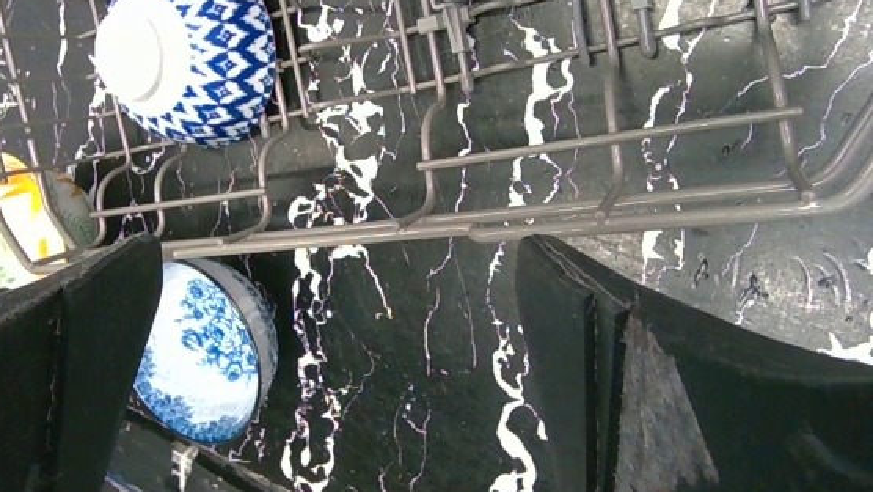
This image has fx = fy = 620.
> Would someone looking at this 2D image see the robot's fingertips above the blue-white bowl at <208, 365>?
yes
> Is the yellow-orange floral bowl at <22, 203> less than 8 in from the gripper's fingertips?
no
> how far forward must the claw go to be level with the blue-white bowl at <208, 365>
~3.4 in
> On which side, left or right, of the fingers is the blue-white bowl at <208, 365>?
left
